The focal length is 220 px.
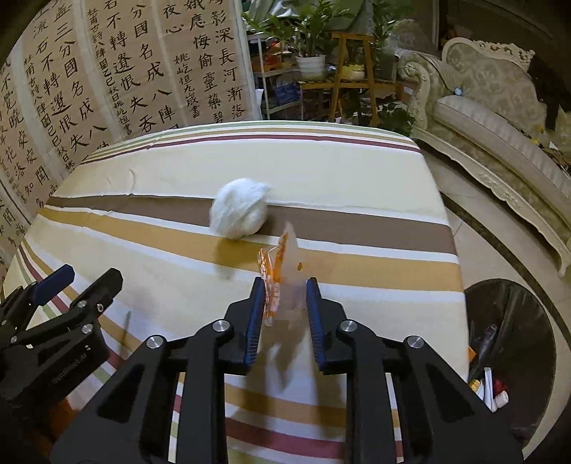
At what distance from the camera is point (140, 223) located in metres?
0.187

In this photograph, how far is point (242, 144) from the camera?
0.852 ft

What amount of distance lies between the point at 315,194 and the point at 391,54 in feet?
3.865

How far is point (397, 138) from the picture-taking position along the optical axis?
0.247 m

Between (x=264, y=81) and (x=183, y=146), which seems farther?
(x=264, y=81)

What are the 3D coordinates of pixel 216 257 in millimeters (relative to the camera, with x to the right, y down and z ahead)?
(-52, 20, 155)

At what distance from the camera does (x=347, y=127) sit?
0.271 metres

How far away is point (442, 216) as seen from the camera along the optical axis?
15.7 centimetres

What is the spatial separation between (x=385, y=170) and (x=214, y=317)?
20.0cm

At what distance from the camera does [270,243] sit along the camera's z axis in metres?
0.159

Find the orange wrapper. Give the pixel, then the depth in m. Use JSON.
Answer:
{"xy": [276, 275], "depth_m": 0.116}

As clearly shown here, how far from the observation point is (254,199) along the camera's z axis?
0.145 m

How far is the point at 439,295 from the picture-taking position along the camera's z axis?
11.6 centimetres

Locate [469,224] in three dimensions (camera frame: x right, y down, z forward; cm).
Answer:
(96.1, -2.9, 86.4)

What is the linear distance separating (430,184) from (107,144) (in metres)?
0.996

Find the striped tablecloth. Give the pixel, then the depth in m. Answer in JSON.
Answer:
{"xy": [357, 171], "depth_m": 0.203}

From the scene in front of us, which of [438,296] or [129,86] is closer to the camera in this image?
[438,296]

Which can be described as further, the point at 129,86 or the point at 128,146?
the point at 129,86

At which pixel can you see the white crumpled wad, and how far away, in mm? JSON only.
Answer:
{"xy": [239, 213], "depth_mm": 141}

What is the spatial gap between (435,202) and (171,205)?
25.3 cm
